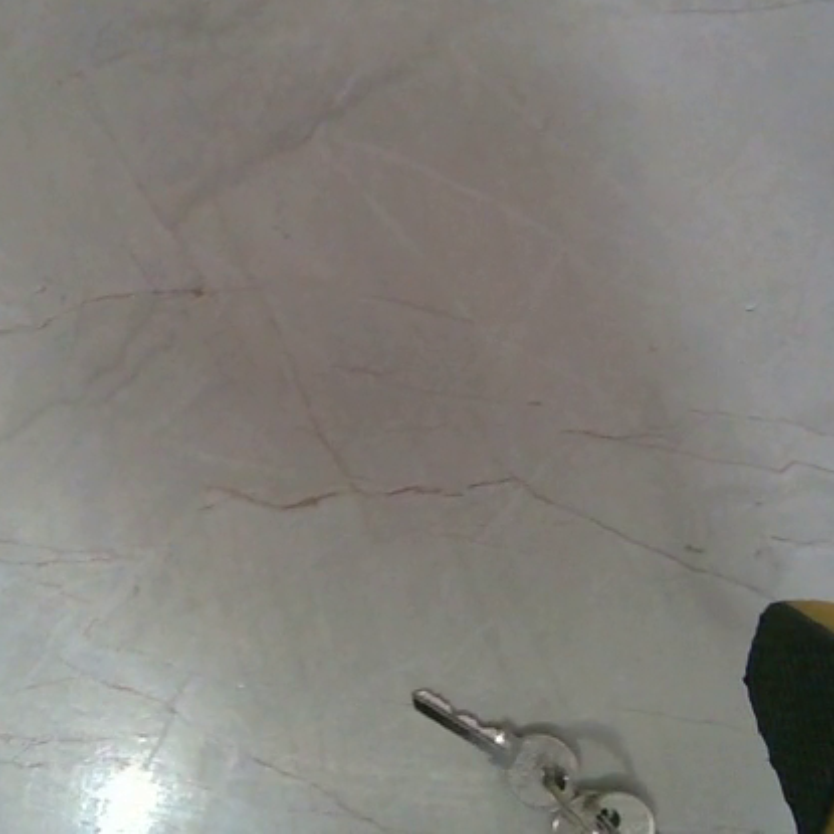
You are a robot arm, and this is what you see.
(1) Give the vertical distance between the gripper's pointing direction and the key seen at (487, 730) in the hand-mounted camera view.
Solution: down by 8 centimeters
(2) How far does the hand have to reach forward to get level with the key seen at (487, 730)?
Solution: 5 centimeters
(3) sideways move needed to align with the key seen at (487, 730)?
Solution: right by 3 centimeters
